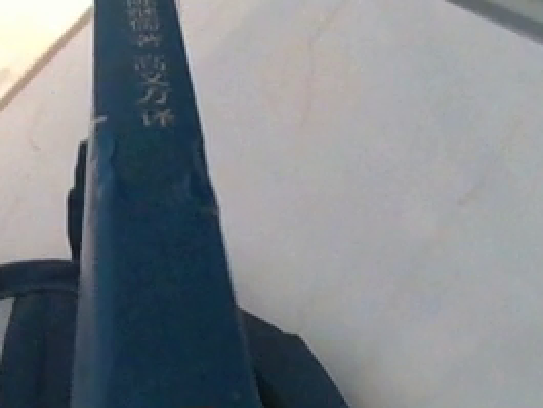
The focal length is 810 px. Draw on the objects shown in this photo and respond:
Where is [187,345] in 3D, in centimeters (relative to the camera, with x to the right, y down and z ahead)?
(-0.7, 1.1, 6.4)

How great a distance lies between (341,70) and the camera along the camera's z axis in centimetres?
50.8

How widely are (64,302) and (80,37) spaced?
0.334m

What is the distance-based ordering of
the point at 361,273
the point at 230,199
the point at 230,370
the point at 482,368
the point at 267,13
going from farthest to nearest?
the point at 267,13, the point at 230,199, the point at 361,273, the point at 482,368, the point at 230,370

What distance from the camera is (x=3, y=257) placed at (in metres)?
0.555

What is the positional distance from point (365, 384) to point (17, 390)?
0.163 metres

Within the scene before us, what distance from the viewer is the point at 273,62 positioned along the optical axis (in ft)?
1.775

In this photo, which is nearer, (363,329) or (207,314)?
(207,314)

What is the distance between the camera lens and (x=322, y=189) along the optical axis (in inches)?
18.18

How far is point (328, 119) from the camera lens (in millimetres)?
490

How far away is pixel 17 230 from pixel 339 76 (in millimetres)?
249

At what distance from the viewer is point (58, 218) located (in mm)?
553

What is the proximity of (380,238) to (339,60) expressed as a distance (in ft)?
0.452

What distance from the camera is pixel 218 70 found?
562 millimetres

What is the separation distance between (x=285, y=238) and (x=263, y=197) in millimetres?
36

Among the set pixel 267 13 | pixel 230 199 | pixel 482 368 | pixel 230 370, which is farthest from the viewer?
pixel 267 13

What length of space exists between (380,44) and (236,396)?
0.464 m

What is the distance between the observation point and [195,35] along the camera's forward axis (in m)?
0.596

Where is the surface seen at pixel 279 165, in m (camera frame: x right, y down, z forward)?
(0.003, -0.022, 0.487)

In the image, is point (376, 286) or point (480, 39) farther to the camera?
point (480, 39)

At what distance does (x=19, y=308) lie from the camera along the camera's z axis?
39.4cm

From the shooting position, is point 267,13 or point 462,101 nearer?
point 462,101

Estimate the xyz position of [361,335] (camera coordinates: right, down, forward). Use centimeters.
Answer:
(4.3, 6.4, 39.9)
